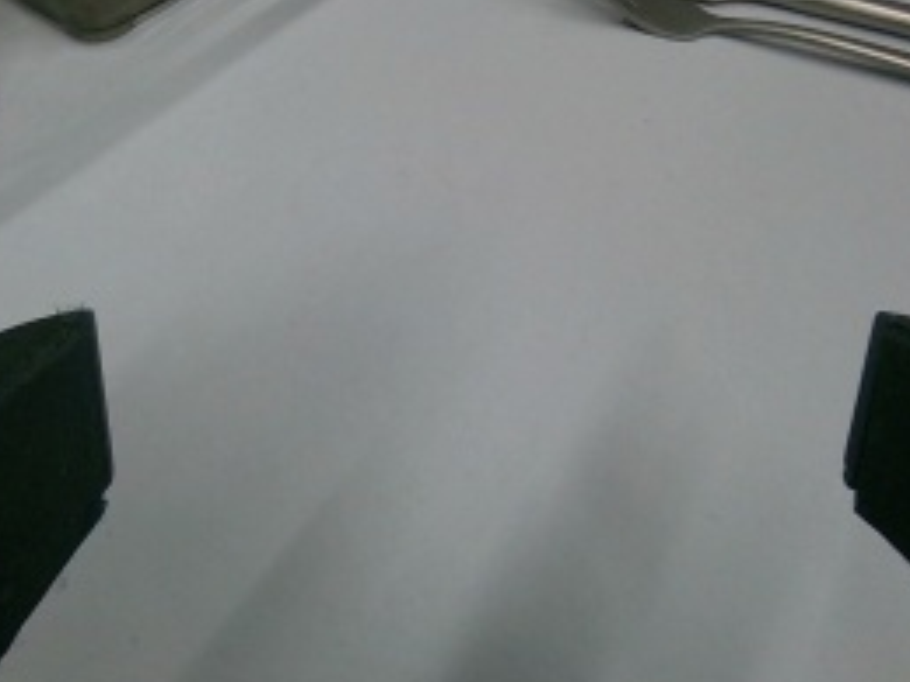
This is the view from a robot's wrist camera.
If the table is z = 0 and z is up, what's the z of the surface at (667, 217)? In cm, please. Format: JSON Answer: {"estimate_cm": 0.0}
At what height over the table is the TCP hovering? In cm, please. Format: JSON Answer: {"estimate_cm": 4.1}
